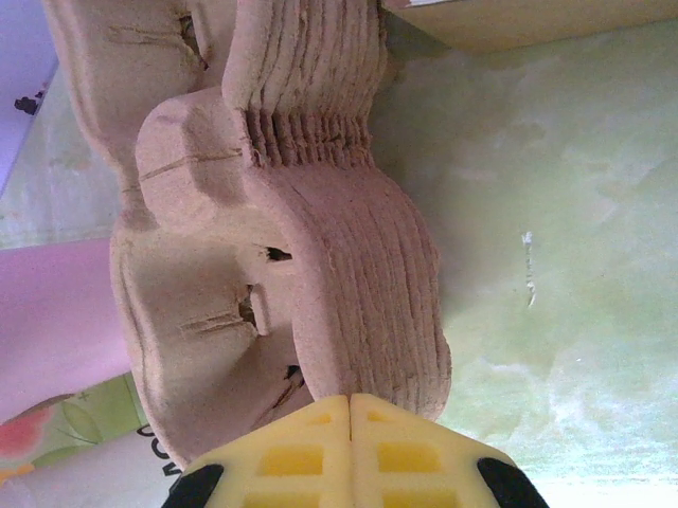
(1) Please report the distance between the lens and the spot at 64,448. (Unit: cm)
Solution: It's roughly 33.9 cm from the lens.
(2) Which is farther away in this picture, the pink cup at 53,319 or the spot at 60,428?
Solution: the spot at 60,428
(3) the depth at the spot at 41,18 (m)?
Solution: About 0.354 m from the camera.
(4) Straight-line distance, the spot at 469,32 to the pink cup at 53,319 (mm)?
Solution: 268 mm or so.
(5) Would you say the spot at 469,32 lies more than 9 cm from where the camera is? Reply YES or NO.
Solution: YES
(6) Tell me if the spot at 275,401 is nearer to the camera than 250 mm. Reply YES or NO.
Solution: YES
